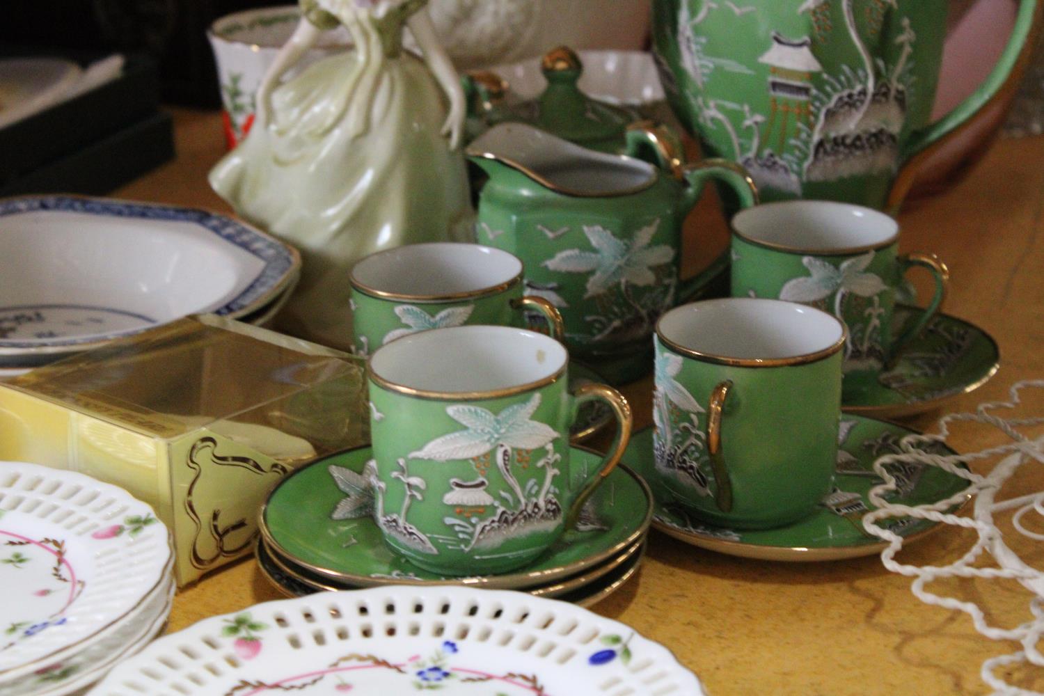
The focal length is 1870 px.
1. Quick check: how far is the green teacup seen at (478, 447) from the green saucer seen at (381, 566)?
1. 0.6 inches 2. 2.0 inches 3. 0.9 inches 4. 1.3 inches
2. 2.0 inches
2. How much does the green saucer seen at (381, 566) measure along its longest side?
1. 7.5 inches 2. 4.5 inches
2. 4.5 inches
